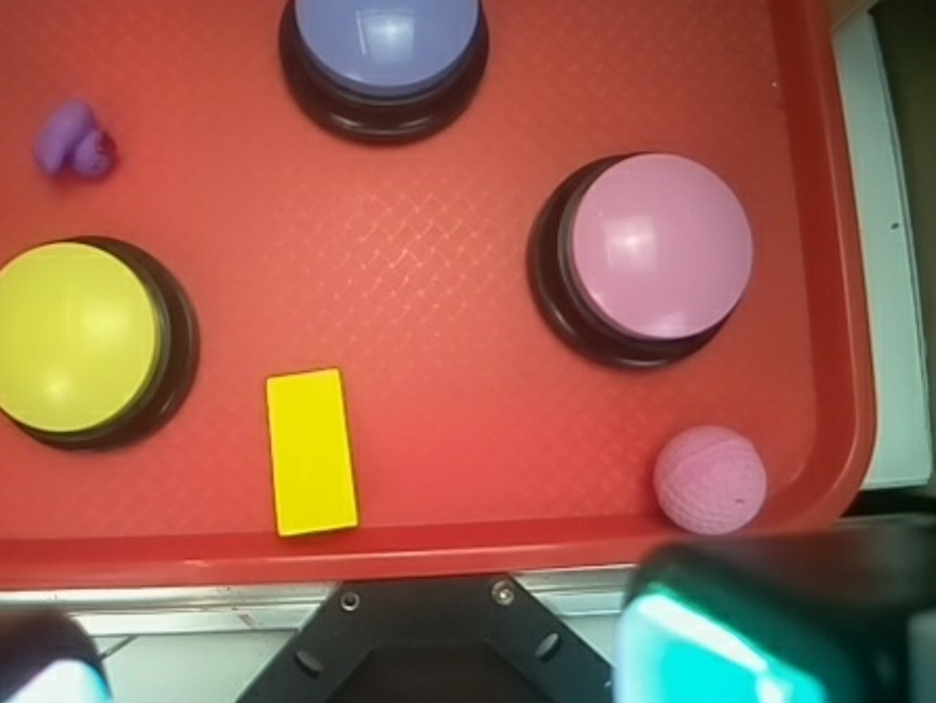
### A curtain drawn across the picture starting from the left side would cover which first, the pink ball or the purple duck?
the purple duck

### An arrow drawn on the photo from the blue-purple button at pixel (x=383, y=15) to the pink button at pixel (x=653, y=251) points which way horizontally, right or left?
right

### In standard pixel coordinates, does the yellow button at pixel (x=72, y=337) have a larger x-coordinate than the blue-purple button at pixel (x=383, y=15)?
no

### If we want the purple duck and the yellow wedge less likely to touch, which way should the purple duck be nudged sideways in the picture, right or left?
left

